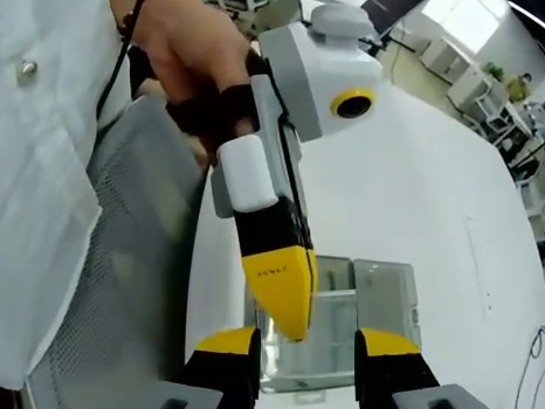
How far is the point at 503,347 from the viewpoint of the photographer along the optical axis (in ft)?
1.022

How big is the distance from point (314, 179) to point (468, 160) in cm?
62.2

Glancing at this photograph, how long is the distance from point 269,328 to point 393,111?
25.03 inches

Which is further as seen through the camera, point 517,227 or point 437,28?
point 437,28

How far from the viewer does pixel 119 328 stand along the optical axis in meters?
0.184

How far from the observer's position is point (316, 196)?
0.390 metres

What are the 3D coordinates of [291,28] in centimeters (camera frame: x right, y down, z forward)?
(0.7, -10.4, 11.8)

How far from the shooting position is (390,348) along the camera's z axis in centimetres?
7.5

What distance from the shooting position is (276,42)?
0.387ft

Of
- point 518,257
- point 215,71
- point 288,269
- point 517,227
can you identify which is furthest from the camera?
point 517,227

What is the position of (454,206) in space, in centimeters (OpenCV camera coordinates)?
(43.4, -0.2, 48.0)

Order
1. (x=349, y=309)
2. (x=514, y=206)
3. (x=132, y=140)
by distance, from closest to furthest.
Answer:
(x=132, y=140)
(x=349, y=309)
(x=514, y=206)

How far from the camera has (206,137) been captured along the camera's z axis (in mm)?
163

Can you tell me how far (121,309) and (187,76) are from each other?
210 mm

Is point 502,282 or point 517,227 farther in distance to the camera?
point 517,227

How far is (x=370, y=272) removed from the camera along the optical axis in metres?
0.313

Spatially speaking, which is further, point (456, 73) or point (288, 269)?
point (456, 73)

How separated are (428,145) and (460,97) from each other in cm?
338.6

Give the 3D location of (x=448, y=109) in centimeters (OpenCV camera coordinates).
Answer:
(239.5, -141.0, 264.3)

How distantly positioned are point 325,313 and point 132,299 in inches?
9.32

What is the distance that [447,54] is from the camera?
295.6 centimetres

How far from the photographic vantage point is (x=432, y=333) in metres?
0.310

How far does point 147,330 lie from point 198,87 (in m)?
0.242
